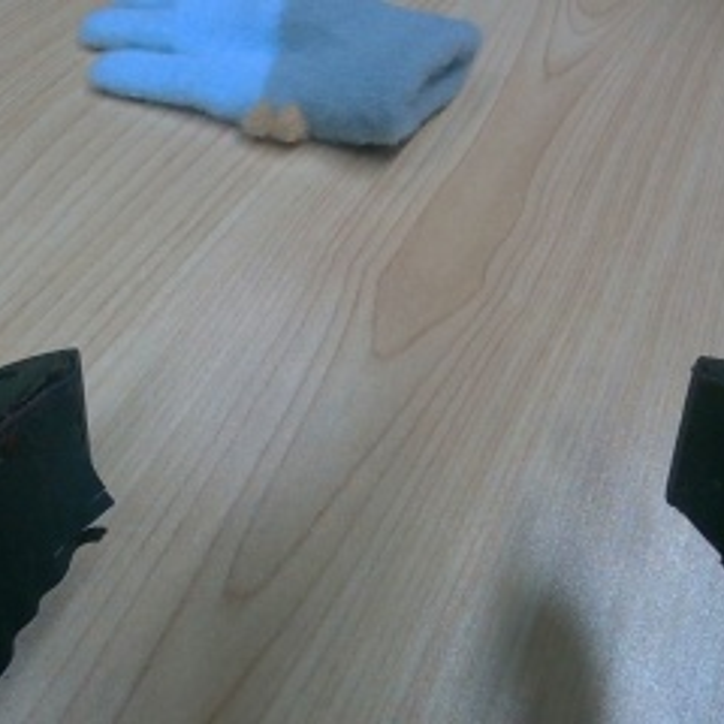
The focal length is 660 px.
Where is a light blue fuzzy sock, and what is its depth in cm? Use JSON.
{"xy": [336, 70], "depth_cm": 18.5}
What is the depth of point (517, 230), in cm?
16.8
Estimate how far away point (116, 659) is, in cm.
10.7
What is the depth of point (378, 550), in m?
0.118
